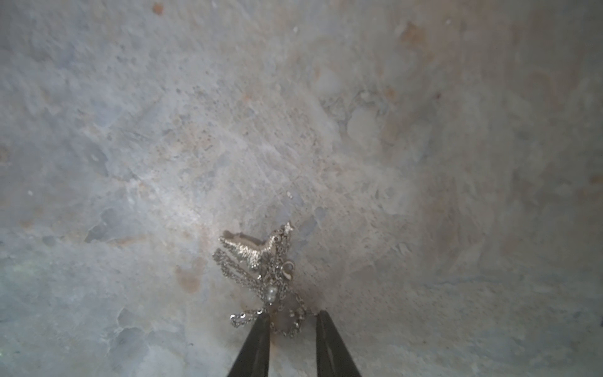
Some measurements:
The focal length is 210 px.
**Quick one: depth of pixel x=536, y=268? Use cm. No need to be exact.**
9cm

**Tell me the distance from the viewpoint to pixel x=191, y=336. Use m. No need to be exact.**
0.10m

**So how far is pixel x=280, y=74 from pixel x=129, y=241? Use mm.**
89mm

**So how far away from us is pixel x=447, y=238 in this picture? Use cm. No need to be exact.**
9cm

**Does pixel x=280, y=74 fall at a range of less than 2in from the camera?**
no

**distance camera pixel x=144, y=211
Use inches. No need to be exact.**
3in

